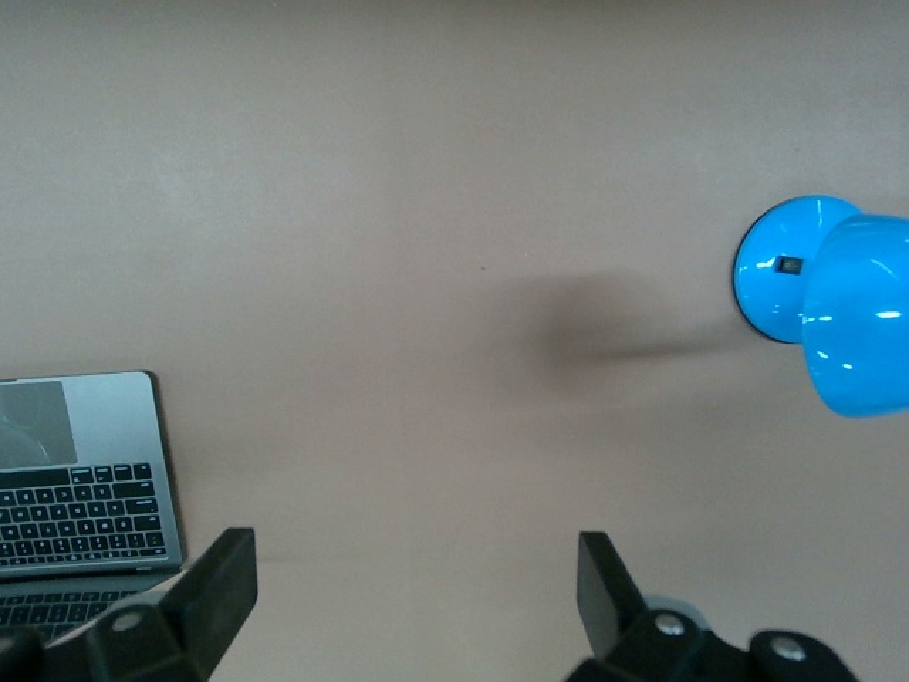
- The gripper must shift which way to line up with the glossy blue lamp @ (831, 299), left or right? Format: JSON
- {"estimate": "right"}
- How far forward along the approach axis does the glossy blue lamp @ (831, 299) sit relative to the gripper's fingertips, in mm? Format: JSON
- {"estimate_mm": 135}
